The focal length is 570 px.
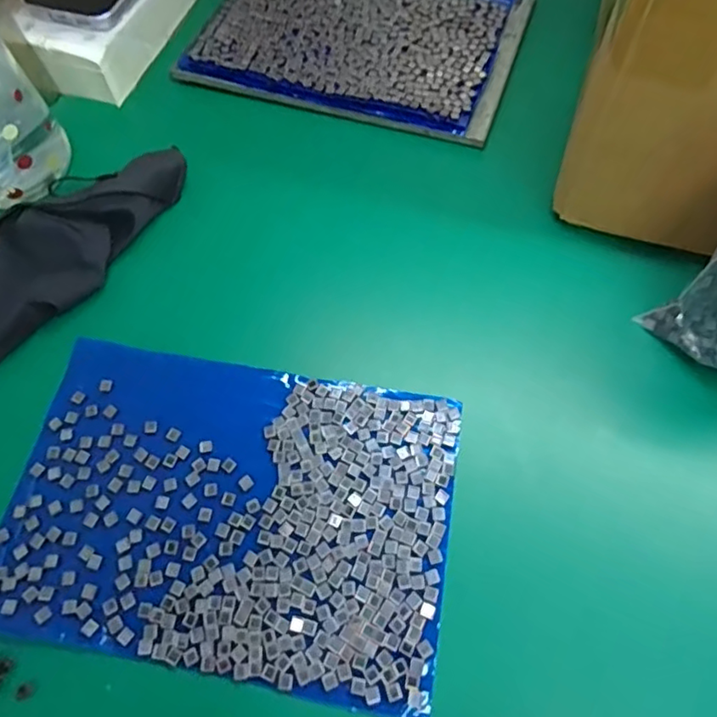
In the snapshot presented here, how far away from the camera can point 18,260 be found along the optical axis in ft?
1.111

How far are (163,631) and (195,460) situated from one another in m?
0.081

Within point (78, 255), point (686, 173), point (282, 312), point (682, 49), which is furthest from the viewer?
point (282, 312)

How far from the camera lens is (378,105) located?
40.3 cm

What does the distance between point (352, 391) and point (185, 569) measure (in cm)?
12.2

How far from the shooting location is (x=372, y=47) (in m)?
0.429

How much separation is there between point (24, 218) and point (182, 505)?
202 mm

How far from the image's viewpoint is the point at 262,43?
0.435 metres

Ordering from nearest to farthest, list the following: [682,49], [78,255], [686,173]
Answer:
[682,49], [686,173], [78,255]

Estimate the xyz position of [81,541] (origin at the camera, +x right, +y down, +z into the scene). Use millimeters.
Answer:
(-141, 93, 297)

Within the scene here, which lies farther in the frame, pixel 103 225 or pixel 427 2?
pixel 427 2

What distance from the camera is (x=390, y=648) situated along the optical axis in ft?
0.883

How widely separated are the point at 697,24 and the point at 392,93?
8.46 inches

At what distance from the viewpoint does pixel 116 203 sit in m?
0.359

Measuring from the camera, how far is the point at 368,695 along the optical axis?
10.30 inches

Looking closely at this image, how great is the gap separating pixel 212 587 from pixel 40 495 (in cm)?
10.8

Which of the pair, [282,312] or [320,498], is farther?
[282,312]

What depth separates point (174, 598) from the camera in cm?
28.2

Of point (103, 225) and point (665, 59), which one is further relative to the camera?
point (103, 225)

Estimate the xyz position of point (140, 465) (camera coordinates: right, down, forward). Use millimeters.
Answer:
(-117, 57, 310)

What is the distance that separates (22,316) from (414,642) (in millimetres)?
281

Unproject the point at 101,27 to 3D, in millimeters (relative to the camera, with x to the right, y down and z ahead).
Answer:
(-187, -240, 402)

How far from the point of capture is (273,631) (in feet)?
0.902
